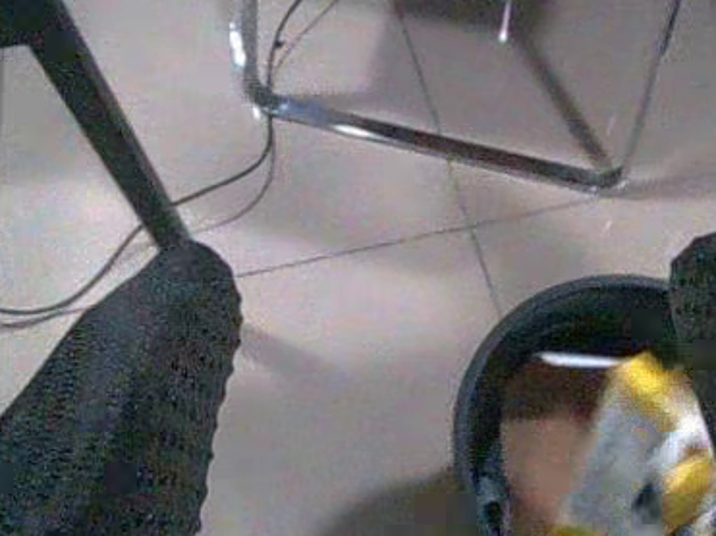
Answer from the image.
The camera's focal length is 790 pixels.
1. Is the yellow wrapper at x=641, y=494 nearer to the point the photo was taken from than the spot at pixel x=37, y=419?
No.
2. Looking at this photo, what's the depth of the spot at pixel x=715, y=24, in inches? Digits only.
38.8
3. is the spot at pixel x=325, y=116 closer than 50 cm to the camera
No.
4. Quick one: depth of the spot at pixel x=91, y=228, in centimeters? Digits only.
90.9
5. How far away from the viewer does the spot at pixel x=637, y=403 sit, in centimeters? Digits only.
53.2
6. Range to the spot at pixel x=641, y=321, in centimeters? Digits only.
60.1
